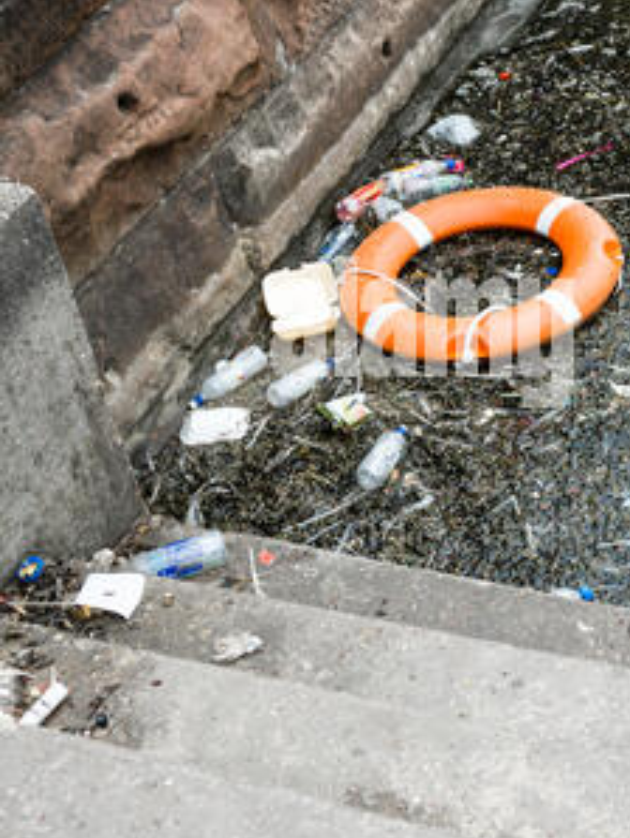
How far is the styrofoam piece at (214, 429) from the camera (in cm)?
358.0
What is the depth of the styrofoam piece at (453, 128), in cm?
464.1
